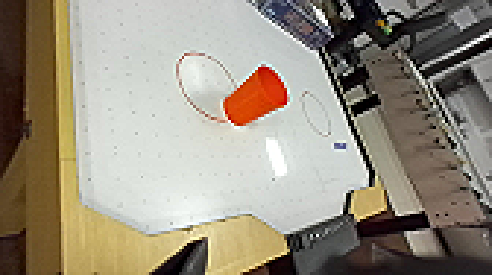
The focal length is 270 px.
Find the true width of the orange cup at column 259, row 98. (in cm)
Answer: It measures about 5.3 cm.
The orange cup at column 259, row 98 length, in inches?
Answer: It's about 4.2 in long.
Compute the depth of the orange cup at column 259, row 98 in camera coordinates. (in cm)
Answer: The orange cup at column 259, row 98 sits about 38.8 cm away.
